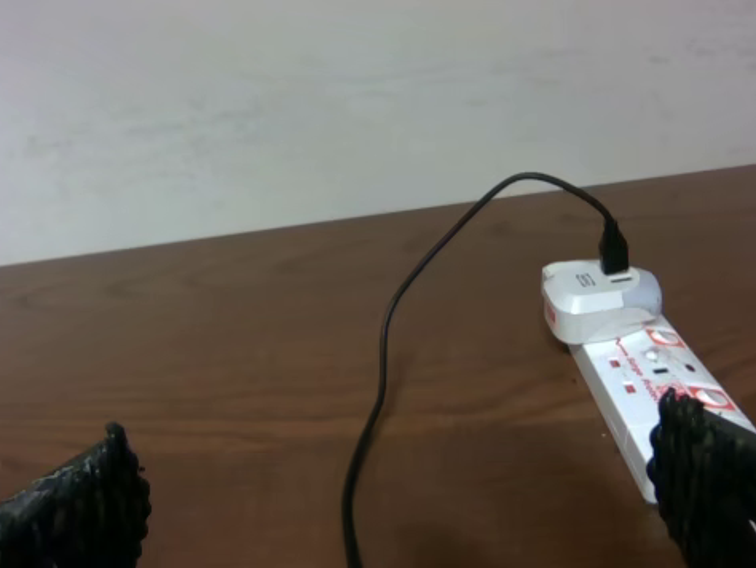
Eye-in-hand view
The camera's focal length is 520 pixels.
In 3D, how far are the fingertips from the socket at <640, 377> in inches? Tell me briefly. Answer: 10.0 inches away.
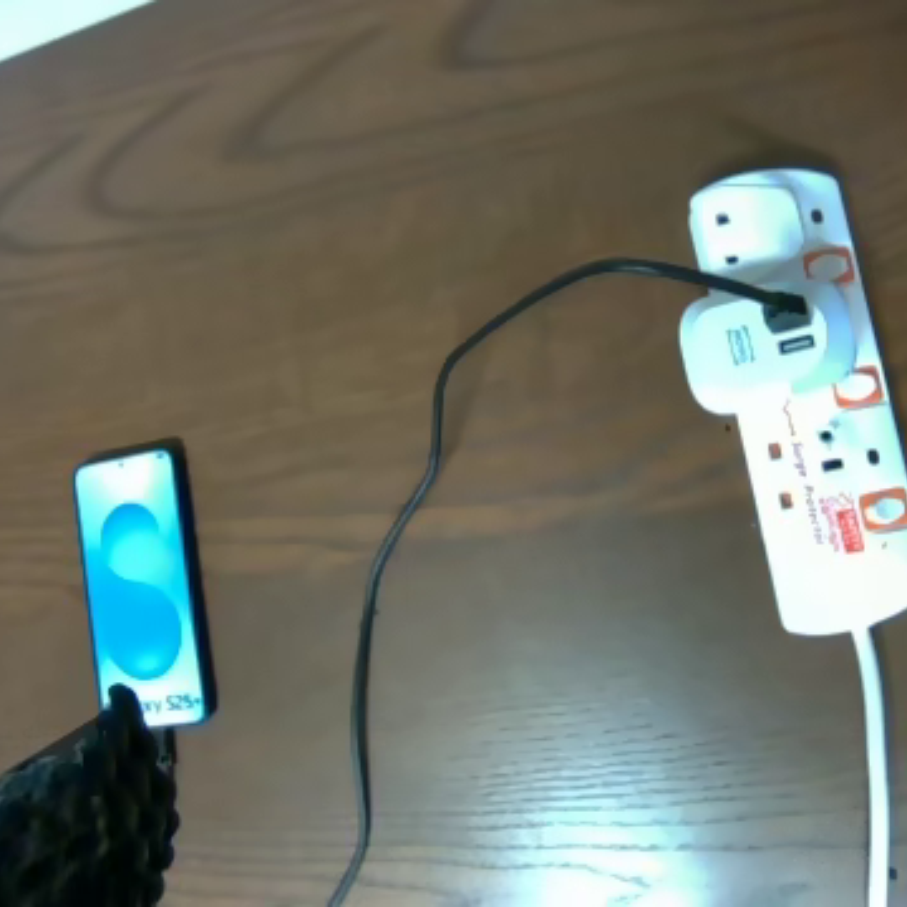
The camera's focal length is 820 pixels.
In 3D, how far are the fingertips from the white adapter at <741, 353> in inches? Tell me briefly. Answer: 10.4 inches away.
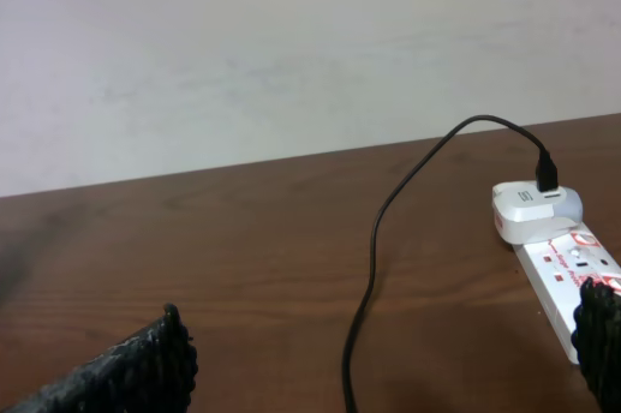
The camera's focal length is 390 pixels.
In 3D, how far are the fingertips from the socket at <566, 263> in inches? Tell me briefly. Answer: 10.2 inches away.
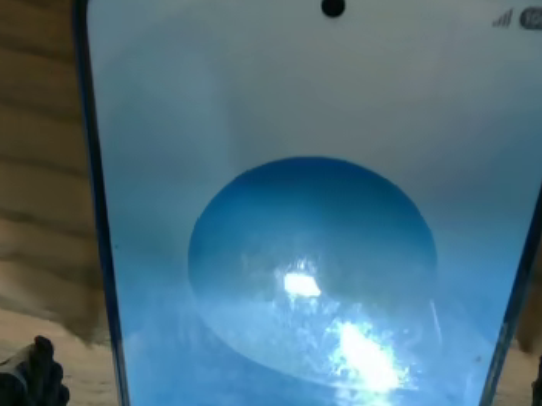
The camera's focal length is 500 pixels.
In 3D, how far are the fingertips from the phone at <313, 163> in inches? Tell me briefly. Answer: 1.7 inches away.
